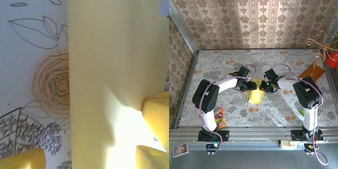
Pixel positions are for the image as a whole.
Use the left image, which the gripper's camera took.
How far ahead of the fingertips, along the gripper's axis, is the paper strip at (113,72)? 3.9 cm
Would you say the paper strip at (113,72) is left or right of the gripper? right
